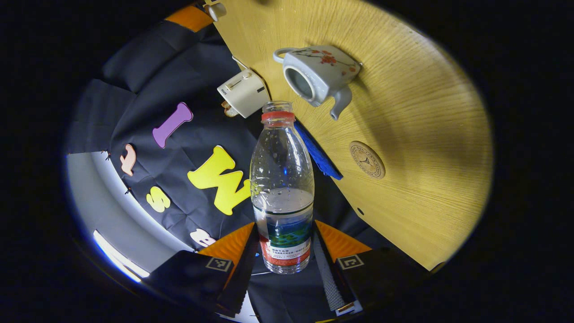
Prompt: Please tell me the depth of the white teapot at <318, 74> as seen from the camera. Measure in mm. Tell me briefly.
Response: 102 millimetres from the camera.

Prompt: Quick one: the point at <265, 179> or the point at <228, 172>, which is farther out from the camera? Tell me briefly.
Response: Looks like the point at <228, 172>.

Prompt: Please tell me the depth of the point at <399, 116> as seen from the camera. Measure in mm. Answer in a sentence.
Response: Its depth is about 119 millimetres.

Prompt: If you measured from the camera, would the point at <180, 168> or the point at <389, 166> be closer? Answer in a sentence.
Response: That's the point at <389, 166>.

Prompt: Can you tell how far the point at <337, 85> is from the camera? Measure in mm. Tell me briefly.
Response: 112 millimetres from the camera.

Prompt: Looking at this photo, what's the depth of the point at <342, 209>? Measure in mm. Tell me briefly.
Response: Close to 734 millimetres.

